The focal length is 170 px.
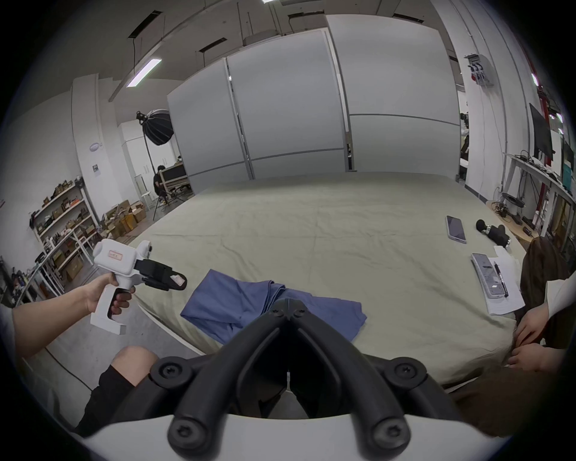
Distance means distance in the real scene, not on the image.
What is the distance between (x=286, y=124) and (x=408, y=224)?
4.528 feet

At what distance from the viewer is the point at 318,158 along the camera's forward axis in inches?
58.69

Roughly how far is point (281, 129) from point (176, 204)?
3.14 m

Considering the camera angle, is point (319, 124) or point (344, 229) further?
point (319, 124)

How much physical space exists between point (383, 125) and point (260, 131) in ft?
3.73

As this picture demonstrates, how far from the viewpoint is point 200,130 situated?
1.58 m

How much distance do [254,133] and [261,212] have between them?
1176 mm

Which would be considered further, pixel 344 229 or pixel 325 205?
pixel 325 205

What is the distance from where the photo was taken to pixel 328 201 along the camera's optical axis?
0.73 metres

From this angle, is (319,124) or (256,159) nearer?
(319,124)

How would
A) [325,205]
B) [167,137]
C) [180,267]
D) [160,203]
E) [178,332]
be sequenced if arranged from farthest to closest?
[160,203]
[167,137]
[325,205]
[180,267]
[178,332]

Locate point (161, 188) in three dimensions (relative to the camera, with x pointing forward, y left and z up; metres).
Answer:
(3.620, 3.326, 1.118)

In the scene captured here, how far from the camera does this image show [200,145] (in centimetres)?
168.7

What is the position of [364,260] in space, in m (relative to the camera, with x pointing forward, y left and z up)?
(0.415, -0.201, -0.078)

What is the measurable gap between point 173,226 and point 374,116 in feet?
5.60

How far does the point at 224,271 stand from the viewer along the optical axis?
0.48 metres

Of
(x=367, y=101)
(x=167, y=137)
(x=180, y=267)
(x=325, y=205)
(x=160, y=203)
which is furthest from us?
(x=160, y=203)

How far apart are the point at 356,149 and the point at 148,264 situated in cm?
160.3

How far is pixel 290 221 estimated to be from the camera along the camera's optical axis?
641mm

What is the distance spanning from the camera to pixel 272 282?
0.39m

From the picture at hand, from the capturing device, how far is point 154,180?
3567mm

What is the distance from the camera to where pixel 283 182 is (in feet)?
3.58

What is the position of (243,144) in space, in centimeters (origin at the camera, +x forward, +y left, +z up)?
(158.2, 46.0, 88.9)
